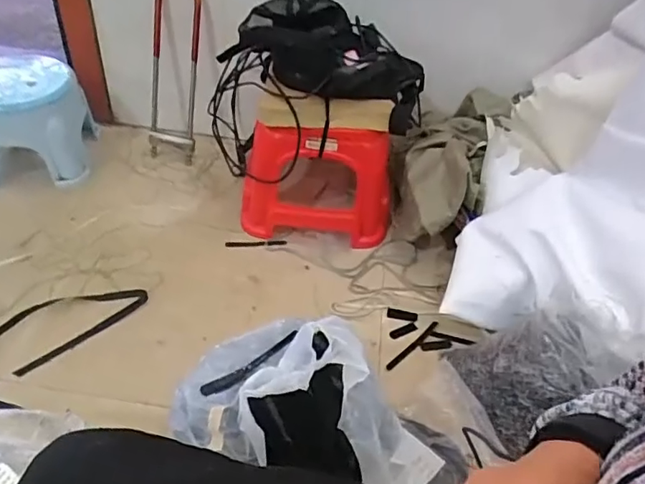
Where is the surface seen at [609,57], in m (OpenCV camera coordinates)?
(0.571, -0.368, 1.094)

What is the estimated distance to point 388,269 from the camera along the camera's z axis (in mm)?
1131

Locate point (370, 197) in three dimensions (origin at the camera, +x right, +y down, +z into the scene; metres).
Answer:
(0.097, -0.091, 1.114)

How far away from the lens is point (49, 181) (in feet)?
3.940

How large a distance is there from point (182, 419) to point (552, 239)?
699 mm

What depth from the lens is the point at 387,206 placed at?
3.815ft

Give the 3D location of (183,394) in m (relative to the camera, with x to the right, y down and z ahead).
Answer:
(-0.173, 0.191, 0.673)

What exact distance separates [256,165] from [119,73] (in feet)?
1.626

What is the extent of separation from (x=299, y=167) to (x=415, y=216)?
0.912 feet

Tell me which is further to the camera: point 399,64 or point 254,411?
point 399,64

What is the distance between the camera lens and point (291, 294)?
105.5 centimetres

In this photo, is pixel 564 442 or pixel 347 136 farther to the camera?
pixel 347 136

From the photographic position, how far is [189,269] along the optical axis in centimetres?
105.5

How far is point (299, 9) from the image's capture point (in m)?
0.999

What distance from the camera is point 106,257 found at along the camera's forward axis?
1051 mm

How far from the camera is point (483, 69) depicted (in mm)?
1434

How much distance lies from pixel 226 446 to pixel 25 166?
873 millimetres

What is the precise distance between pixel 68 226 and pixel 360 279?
1.988 ft

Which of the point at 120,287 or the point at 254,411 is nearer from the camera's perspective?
the point at 254,411

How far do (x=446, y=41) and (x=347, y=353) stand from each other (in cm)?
93.0

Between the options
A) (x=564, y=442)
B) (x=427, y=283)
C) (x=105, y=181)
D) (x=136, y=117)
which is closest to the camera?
(x=564, y=442)

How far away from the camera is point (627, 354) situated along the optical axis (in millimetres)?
756

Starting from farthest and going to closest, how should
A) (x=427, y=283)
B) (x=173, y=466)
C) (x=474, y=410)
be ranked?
1. (x=427, y=283)
2. (x=474, y=410)
3. (x=173, y=466)
